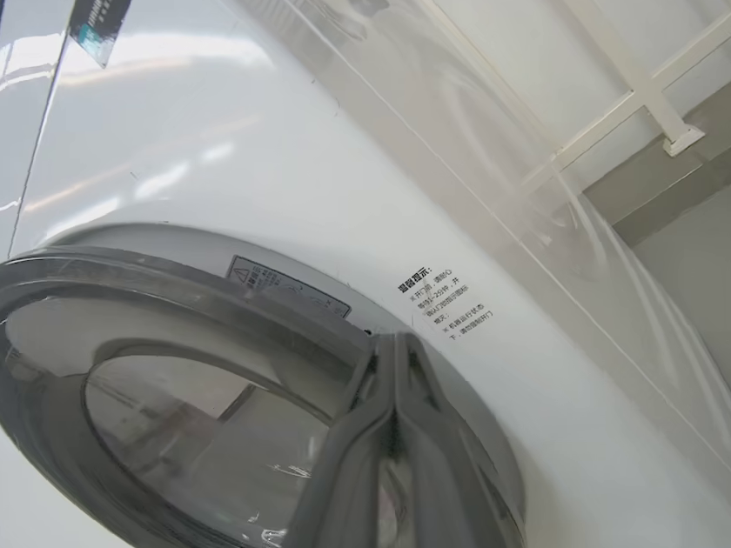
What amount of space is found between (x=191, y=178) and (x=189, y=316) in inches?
3.07

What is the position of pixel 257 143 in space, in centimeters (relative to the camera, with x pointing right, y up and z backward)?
(-5.0, 6.1, -19.8)

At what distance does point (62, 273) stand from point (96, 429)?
0.824 ft

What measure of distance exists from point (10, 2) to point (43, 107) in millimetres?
50

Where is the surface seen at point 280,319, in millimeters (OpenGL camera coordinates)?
(-35, -19, -176)

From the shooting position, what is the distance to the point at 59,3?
7.70 inches

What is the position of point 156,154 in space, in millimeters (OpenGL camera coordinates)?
(-107, 61, -218)

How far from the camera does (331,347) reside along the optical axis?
0.18 meters

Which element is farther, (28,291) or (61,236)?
(61,236)

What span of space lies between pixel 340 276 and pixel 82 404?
277mm

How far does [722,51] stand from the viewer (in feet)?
2.48

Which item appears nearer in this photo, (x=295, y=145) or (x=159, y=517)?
(x=295, y=145)

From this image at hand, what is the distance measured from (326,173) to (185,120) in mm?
74

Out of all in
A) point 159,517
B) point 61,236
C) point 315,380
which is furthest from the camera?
point 159,517

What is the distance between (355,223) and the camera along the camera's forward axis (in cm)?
20.3

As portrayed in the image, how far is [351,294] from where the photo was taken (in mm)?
211

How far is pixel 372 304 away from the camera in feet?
0.70

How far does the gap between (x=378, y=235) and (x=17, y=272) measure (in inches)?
6.74

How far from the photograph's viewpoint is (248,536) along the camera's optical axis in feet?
1.39

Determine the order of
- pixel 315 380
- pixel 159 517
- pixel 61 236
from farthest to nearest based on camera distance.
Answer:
pixel 159 517 > pixel 61 236 > pixel 315 380

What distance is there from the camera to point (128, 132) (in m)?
0.22

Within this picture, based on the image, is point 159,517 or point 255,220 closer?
point 255,220

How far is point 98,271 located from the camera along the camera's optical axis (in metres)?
0.18
